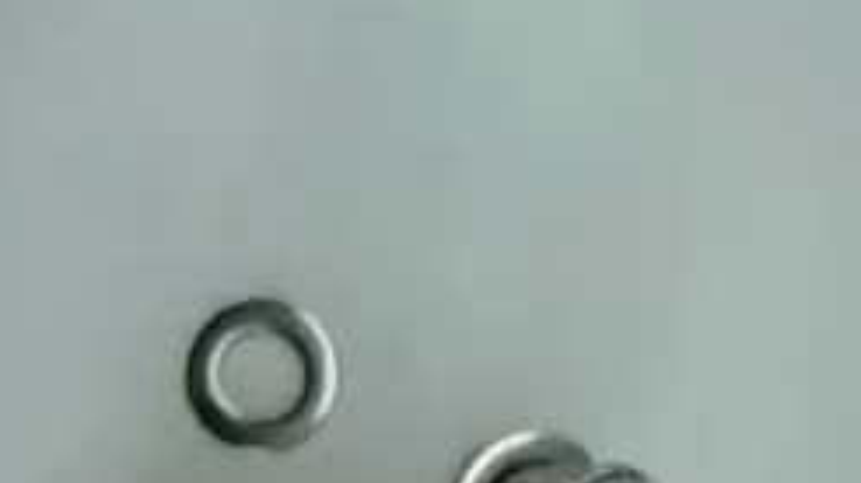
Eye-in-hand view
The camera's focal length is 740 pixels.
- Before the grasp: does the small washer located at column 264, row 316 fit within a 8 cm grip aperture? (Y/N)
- Y
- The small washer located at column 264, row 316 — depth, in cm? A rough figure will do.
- Approximately 17 cm.
